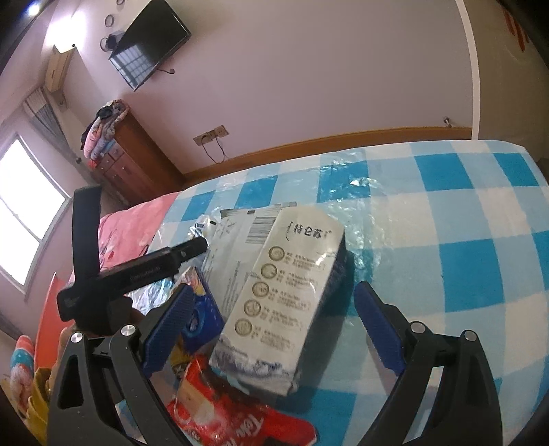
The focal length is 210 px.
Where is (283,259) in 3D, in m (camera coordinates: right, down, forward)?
(0.005, 0.023, 0.149)

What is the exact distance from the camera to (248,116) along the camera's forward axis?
128.2cm

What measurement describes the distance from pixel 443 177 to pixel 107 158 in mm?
2438

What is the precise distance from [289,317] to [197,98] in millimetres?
1562

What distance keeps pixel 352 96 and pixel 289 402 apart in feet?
4.206

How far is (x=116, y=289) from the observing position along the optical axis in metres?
0.125

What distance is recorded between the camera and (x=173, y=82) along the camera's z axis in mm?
1114

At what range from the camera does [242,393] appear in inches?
4.52

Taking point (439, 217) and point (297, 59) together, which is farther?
point (297, 59)

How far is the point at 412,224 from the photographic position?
0.503 feet

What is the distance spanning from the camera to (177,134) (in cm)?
155.3

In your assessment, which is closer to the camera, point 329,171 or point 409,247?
point 409,247

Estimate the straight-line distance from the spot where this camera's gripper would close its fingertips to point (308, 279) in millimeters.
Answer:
22

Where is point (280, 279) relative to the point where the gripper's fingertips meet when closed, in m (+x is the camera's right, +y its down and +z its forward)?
(0.002, -0.001, 0.012)

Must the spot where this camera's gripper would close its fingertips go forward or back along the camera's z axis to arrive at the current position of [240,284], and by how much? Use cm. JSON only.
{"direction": "forward", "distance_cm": 4.3}

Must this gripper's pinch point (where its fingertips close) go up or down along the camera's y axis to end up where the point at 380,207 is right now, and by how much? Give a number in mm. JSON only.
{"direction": "up", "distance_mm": 55}

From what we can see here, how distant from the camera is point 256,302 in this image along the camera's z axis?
0.439ft

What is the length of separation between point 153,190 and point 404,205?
2.158m

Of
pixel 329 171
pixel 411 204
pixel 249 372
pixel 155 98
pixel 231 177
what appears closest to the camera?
pixel 249 372

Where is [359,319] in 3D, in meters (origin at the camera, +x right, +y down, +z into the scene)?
(0.060, 0.066, 0.133)

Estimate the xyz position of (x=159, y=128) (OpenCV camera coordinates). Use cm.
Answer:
(-104.5, -87.8, 152.5)

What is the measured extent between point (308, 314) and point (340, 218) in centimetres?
10.1

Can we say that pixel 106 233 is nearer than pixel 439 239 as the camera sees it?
No

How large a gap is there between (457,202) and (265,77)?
1234mm

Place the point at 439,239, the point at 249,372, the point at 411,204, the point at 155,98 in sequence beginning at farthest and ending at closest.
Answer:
the point at 155,98
the point at 411,204
the point at 439,239
the point at 249,372

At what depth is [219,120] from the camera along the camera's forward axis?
1.354 metres

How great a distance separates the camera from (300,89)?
3.362ft
